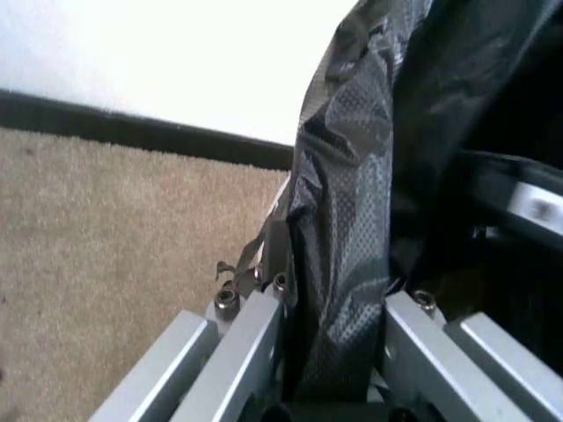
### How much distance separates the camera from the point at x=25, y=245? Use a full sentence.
Relative to the camera, the point at x=25, y=245 sits at a depth of 36.5 centimetres.

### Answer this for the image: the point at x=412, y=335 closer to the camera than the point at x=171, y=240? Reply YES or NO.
YES.

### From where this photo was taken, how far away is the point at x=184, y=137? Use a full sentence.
From the lens, the point at x=184, y=137 is about 51.3 centimetres away.

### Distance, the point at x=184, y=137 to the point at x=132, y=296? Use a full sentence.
As the crow flies, the point at x=184, y=137 to the point at x=132, y=296 is 22.7 centimetres.

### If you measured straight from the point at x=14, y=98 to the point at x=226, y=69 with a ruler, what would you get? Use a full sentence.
The vector from the point at x=14, y=98 to the point at x=226, y=69 has a length of 30.0 centimetres.

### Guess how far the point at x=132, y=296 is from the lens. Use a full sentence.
The distance between the lens and the point at x=132, y=296 is 39.5 centimetres.

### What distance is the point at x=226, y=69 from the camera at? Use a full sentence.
From the lens, the point at x=226, y=69 is about 45.3 centimetres away.

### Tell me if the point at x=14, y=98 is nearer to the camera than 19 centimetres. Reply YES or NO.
NO.

